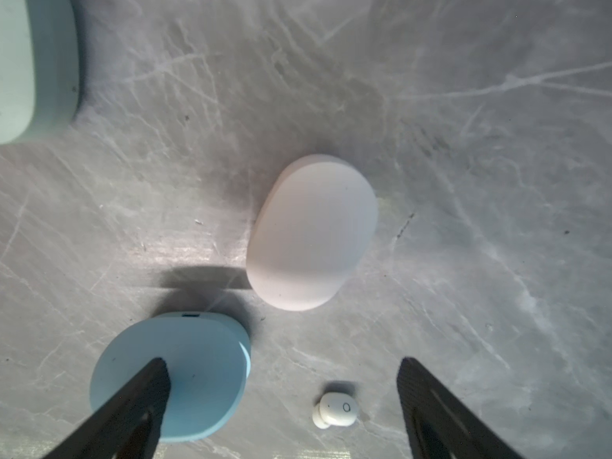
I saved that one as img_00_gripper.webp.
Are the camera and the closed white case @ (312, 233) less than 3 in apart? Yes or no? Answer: no
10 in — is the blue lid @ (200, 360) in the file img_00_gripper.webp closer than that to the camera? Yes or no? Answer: yes
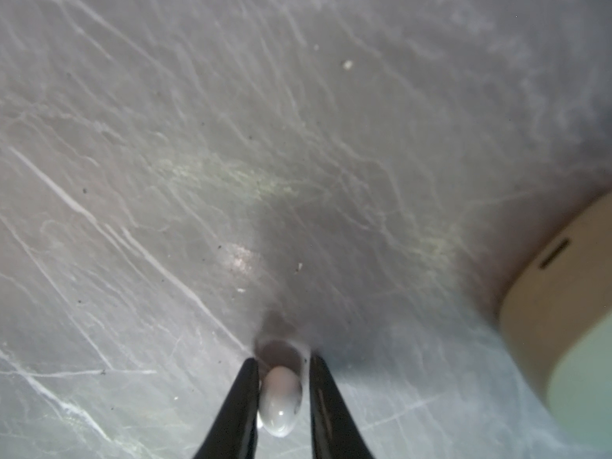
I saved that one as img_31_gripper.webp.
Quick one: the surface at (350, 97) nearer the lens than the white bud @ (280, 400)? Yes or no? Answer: yes
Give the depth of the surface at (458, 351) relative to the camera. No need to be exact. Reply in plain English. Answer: I'd estimate 4 in.
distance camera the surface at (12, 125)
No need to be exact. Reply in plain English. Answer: Close to 3 in.
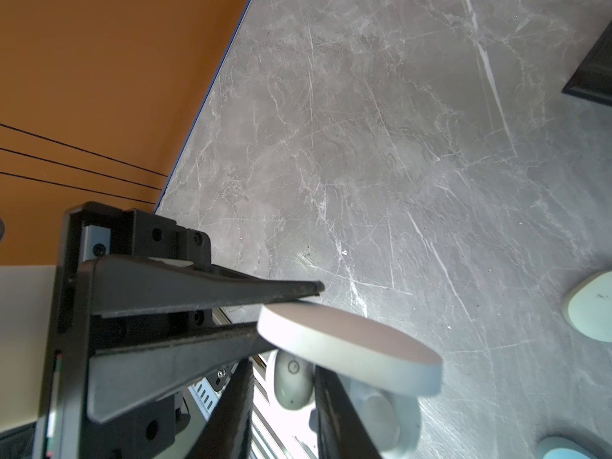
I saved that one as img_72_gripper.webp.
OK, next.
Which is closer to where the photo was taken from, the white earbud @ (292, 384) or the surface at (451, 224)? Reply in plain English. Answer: Going with the white earbud @ (292, 384).
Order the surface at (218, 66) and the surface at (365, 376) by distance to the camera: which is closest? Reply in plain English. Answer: Going with the surface at (365, 376).
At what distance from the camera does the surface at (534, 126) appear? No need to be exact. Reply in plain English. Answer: The camera is 11 in from the surface at (534, 126).
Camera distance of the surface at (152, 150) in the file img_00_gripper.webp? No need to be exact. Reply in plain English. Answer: 4 in from the camera.
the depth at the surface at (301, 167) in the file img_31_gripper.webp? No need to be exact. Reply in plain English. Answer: 3 in, roughly.
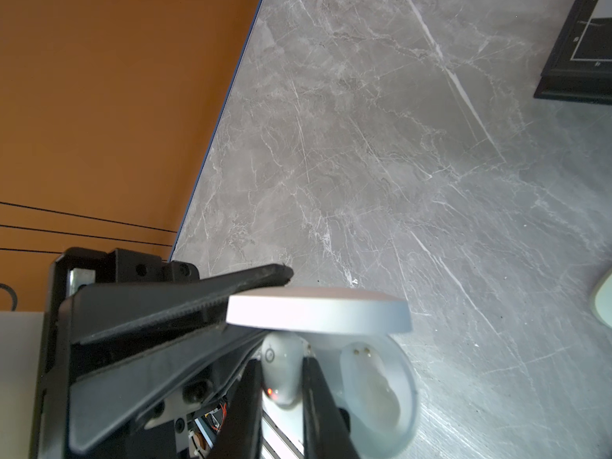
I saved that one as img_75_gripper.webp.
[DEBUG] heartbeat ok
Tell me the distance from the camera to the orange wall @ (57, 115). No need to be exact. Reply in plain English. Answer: Depth: 15 in.
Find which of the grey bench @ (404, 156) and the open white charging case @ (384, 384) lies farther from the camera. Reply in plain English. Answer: My answer is the grey bench.
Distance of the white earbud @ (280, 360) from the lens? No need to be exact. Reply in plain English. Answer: That's 3 in.
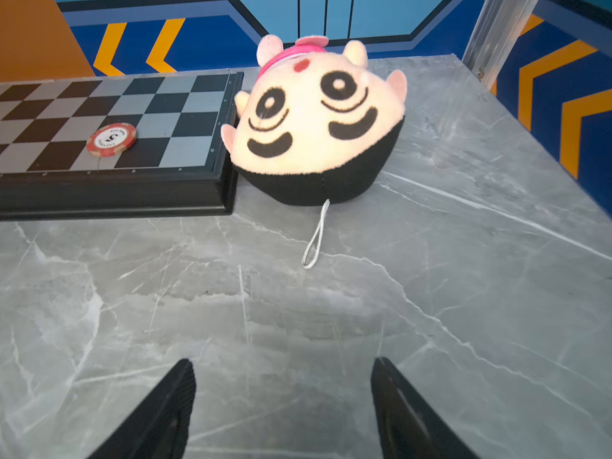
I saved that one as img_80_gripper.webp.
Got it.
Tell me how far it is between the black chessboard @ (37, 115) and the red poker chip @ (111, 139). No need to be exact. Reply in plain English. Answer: Looks like 4 in.
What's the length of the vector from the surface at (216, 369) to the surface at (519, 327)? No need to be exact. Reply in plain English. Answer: About 7 in apart.
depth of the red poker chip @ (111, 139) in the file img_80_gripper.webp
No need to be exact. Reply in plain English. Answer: About 8 in from the camera.
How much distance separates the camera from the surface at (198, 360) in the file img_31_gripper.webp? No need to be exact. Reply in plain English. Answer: Roughly 4 in from the viewpoint.
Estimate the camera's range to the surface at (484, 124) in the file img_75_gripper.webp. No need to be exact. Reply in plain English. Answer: The depth is 12 in.
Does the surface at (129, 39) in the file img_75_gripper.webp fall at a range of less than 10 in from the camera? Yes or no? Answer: no
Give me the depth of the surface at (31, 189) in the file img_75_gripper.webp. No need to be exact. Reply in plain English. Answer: It's about 16 in away.
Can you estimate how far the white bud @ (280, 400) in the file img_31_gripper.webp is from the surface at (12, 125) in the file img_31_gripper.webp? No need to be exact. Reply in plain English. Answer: 5 in
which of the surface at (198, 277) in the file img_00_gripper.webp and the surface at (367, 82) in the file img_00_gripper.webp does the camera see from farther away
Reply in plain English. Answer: That's the surface at (198, 277) in the file img_00_gripper.webp.
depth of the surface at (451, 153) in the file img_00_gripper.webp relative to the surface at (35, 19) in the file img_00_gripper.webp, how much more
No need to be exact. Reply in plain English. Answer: My estimate is 2 in.
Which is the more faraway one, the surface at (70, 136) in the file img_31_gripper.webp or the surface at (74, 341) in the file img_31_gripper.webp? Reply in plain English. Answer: The surface at (74, 341) in the file img_31_gripper.webp, by depth.
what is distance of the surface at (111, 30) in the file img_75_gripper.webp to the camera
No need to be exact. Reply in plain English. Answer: 16 in, roughly.
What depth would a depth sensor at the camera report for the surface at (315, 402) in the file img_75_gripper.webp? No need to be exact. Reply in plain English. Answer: 3 in, roughly.
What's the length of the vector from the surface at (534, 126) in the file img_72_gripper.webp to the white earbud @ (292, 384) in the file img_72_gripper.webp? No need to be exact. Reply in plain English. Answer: It comes to 13 in.
